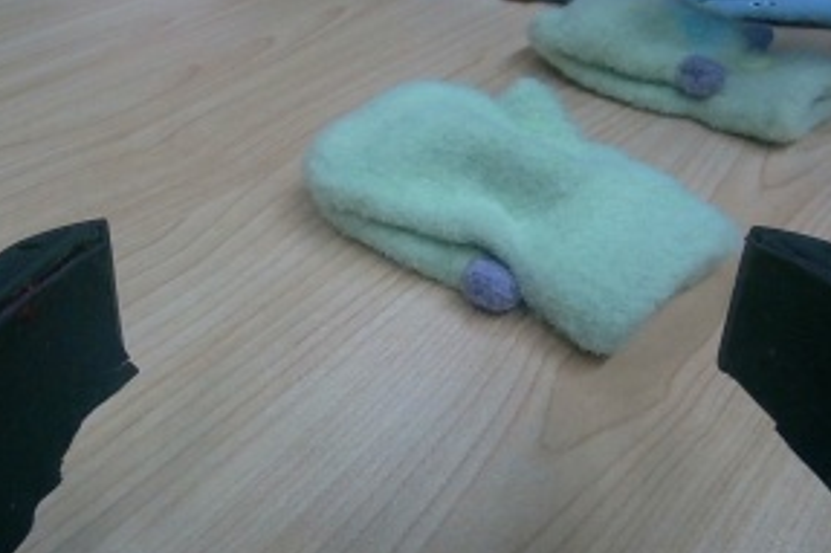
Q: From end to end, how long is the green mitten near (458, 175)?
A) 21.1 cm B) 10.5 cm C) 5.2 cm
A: B
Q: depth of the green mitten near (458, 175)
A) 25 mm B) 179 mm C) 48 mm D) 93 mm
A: B
